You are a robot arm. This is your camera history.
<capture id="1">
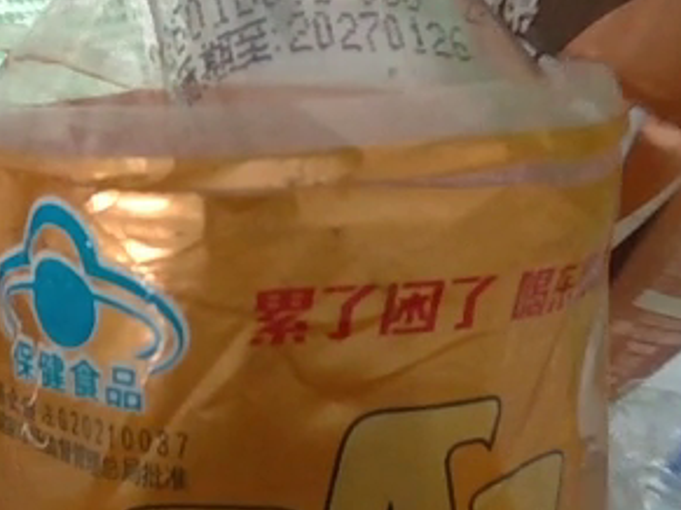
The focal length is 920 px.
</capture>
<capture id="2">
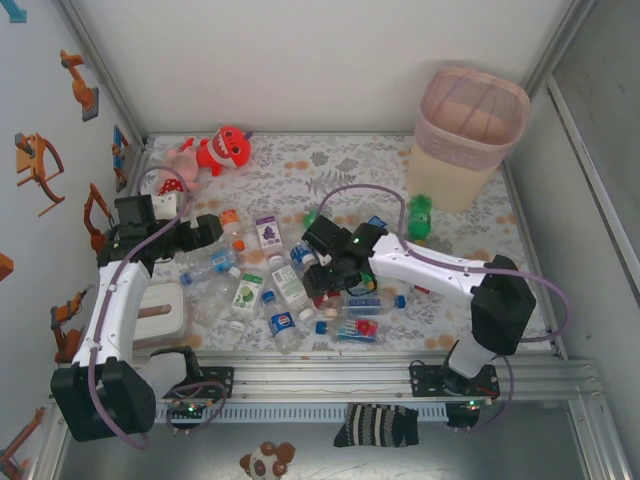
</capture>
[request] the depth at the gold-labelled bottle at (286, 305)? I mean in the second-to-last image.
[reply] The depth is 56 mm.
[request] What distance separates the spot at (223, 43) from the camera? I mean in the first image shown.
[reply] 64 mm.
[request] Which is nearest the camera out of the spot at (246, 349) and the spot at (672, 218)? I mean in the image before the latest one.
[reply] The spot at (246, 349) is closest.
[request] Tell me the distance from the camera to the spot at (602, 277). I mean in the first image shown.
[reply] 73 mm or so.
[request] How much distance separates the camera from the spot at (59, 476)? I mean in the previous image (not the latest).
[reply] The depth is 61 mm.
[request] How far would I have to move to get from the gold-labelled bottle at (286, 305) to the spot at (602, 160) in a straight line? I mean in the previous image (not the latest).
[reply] Roughly 27 mm.
